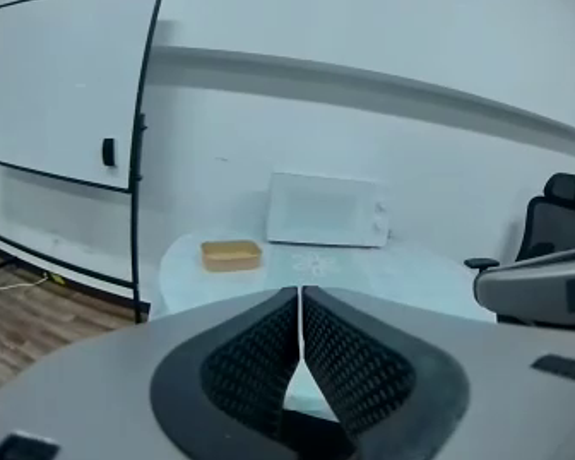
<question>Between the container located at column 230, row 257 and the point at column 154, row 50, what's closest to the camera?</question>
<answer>I'd say the container located at column 230, row 257.</answer>
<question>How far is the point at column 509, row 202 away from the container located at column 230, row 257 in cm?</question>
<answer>Roughly 158.0 cm in a straight line.</answer>
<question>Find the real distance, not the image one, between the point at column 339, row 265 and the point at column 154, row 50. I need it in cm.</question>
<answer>Around 125.2 cm.</answer>
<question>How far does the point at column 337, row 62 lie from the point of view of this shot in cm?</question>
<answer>92.2 cm.</answer>
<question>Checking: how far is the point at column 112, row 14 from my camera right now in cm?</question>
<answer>Looks like 71.9 cm.</answer>
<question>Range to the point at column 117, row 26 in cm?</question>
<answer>The depth is 74.0 cm.</answer>
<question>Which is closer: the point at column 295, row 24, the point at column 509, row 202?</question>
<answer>Pretty sure it's the point at column 295, row 24.</answer>
